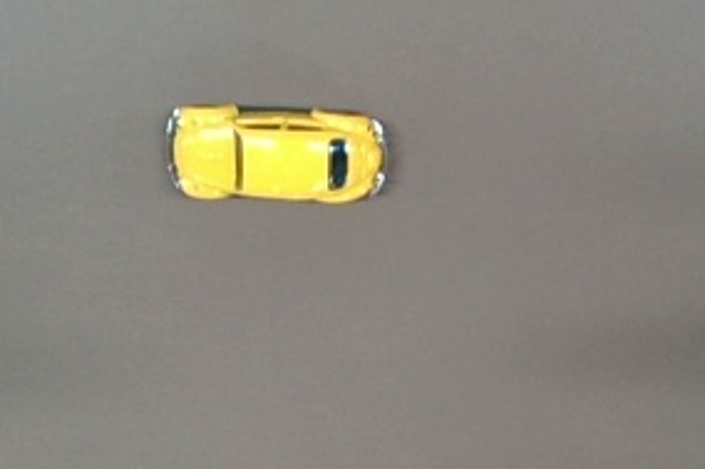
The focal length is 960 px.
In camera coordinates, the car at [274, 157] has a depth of 48 cm.
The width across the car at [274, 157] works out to 5 cm.
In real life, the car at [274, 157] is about 11 cm long.
